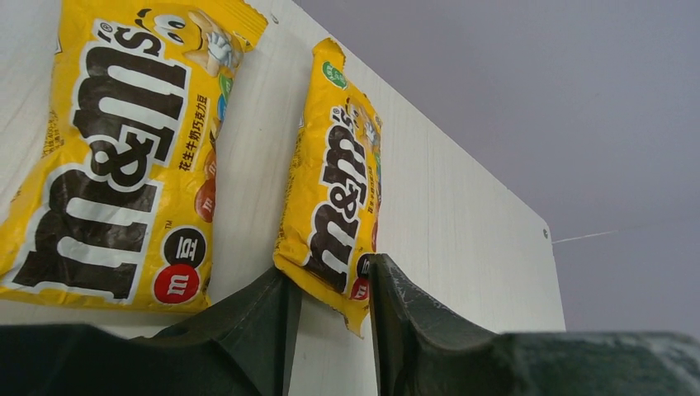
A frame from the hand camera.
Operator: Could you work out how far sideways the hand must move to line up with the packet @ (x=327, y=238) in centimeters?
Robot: The off-center distance of the packet @ (x=327, y=238) from the gripper centerline is 0.2 cm left.
